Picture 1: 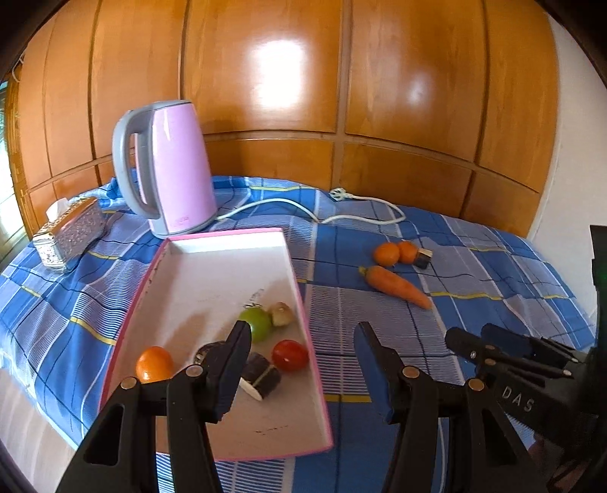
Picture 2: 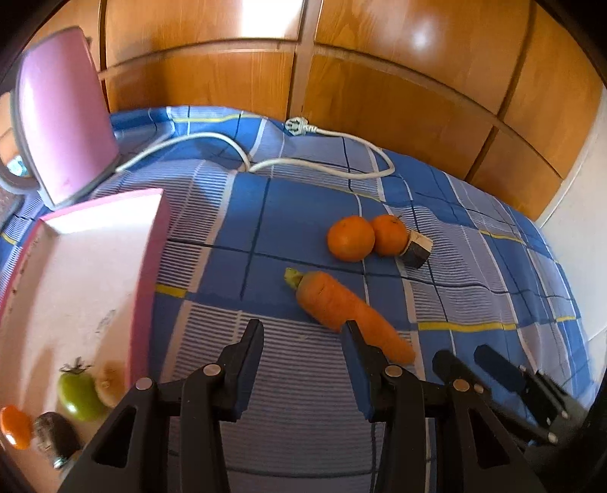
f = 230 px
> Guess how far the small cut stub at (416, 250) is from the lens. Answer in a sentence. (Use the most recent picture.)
The depth at the small cut stub at (416, 250) is 18.8 cm.
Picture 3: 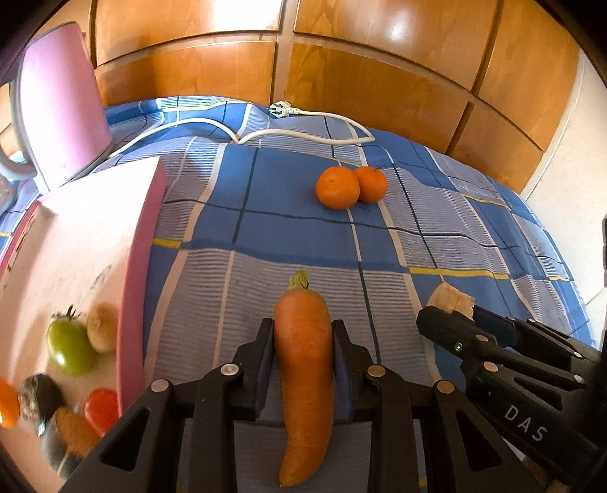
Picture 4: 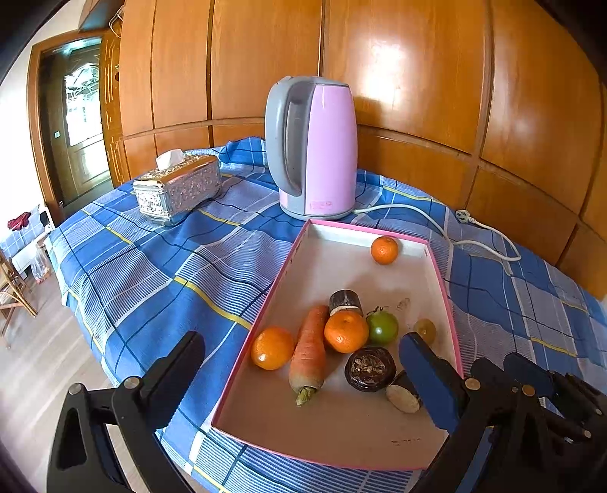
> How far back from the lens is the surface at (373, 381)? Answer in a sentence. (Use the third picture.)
In camera coordinates, the surface at (373, 381) has a depth of 7.1 cm.
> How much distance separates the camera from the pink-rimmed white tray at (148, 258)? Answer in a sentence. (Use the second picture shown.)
The depth at the pink-rimmed white tray at (148, 258) is 13.3 cm.
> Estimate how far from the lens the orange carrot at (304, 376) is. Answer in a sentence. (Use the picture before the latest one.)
The orange carrot at (304, 376) lies at roughly 9.3 cm from the camera.
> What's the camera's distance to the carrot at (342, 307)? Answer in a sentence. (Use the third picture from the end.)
Looking through the camera, the carrot at (342, 307) is about 14.1 cm away.
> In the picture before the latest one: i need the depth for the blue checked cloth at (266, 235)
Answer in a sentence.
Seen from the camera, the blue checked cloth at (266, 235) lies at a depth of 17.3 cm.
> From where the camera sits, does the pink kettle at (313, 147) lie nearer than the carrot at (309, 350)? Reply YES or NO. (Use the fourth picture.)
NO
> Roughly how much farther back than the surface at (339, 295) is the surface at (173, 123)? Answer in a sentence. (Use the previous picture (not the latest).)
The additional distance from the camera to the surface at (173, 123), beyond the surface at (339, 295), is 11.6 cm.
